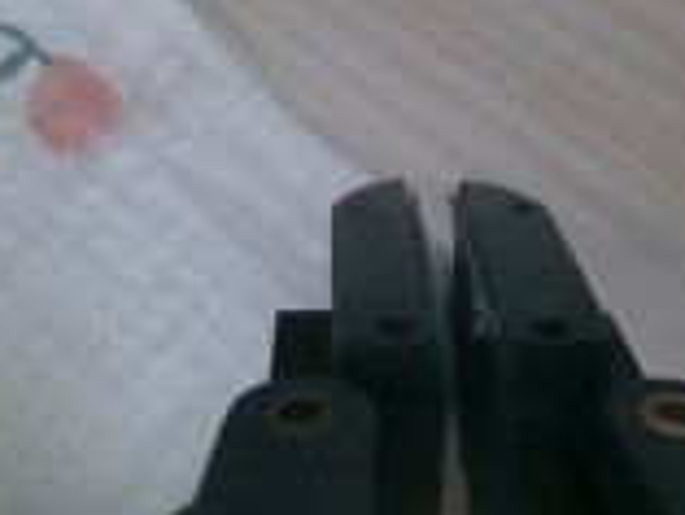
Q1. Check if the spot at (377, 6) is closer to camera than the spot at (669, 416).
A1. no

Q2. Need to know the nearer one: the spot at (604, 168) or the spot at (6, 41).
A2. spot at (604, 168)

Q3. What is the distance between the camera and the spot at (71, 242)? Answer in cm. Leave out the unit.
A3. 13.6

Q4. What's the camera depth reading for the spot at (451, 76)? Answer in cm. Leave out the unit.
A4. 13.7

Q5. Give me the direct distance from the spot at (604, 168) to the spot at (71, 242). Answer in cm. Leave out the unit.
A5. 7.5

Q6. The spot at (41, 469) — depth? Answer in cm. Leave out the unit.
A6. 12.3

